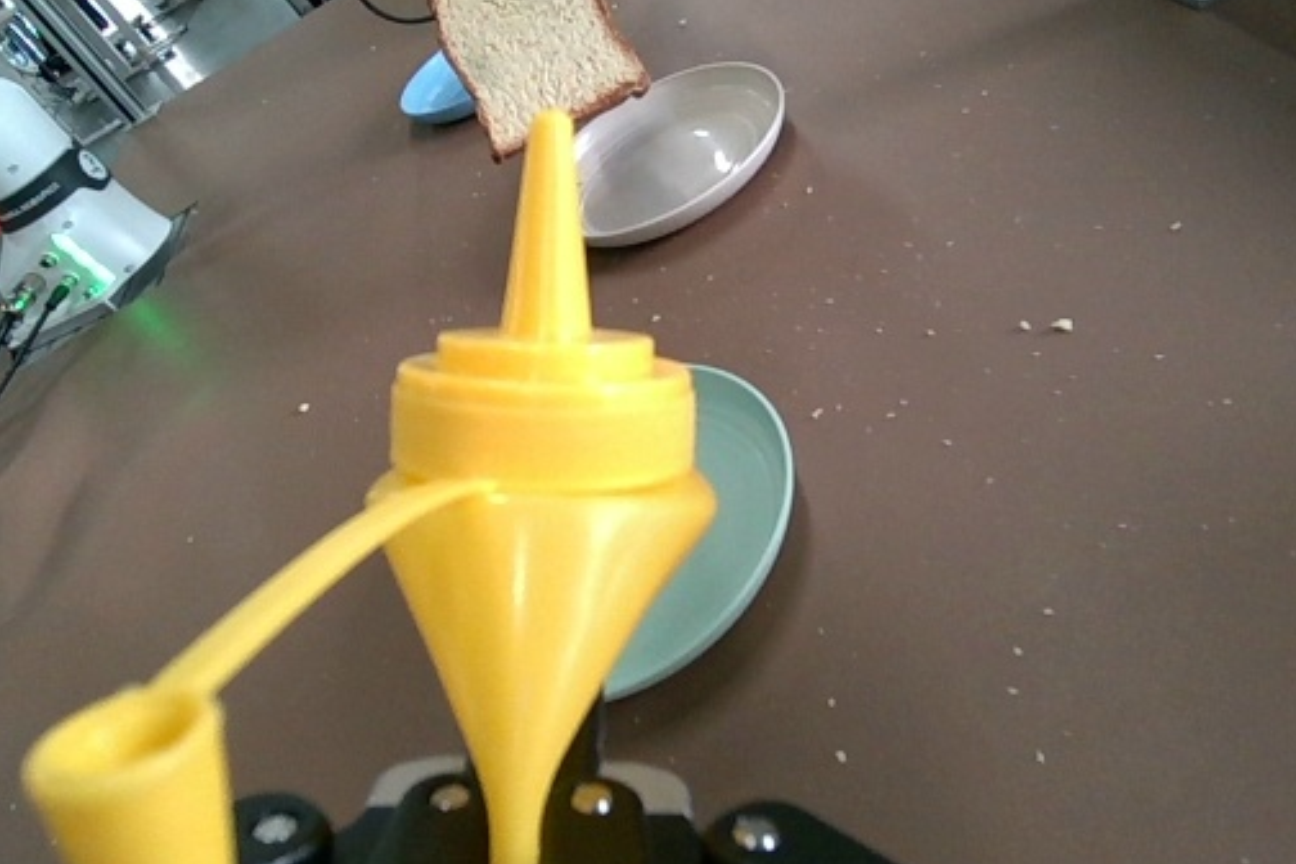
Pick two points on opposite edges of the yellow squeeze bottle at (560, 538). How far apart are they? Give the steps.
Physical span ≈ 4.1 cm
Opposite edges: (398, 578), (713, 501)
Apparent span = √((713 − 398)² + (578 − 501)²) = 324 px
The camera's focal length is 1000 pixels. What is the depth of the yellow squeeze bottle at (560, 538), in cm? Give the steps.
Distance = focal length × physical span / apparent span = 1000 × 4.1 / 324 = 12.7 cm
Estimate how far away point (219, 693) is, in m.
0.558
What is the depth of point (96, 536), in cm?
76.9
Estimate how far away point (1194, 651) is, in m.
0.344
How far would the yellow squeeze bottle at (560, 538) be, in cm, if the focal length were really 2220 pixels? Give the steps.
Distance = focal length × physical span / apparent span = 2220 × 4.1 / 324 = 28.1 cm
